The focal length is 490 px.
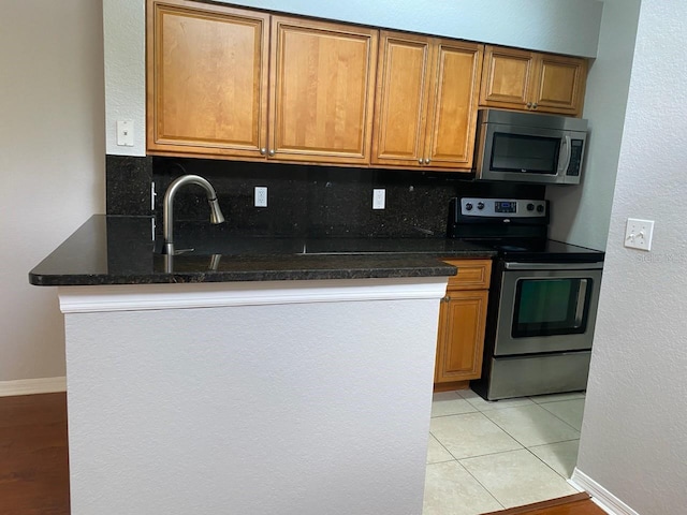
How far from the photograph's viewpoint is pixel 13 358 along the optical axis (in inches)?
106

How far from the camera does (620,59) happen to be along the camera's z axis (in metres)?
2.91

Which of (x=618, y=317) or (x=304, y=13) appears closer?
(x=618, y=317)

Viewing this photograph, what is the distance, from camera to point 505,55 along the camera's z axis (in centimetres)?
293

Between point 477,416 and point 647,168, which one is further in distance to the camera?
point 477,416

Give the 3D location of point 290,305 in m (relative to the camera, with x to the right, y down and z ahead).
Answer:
(-0.15, 0.13, 1.37)

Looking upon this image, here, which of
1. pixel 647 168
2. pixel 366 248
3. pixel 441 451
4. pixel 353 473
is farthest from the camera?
pixel 366 248

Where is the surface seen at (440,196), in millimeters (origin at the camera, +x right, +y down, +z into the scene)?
(647, -404, 3268)

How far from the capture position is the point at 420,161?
2891mm

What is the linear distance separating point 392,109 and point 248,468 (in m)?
2.06

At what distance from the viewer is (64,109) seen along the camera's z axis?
101 inches

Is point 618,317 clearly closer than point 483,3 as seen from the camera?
Yes

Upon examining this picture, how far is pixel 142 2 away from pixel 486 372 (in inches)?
105

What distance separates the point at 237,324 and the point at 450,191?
228cm

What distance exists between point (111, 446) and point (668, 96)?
2141 millimetres

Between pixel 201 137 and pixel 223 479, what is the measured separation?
169 cm

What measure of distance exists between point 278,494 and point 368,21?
89.8 inches

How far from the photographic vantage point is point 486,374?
9.56 feet

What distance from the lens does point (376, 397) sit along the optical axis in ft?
4.96

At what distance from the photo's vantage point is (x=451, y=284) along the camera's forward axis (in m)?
2.80

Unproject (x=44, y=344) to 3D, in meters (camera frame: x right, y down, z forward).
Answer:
(-1.66, 0.49, 2.72)

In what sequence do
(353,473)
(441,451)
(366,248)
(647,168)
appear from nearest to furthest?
1. (353,473)
2. (647,168)
3. (441,451)
4. (366,248)

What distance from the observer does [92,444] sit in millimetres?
1269
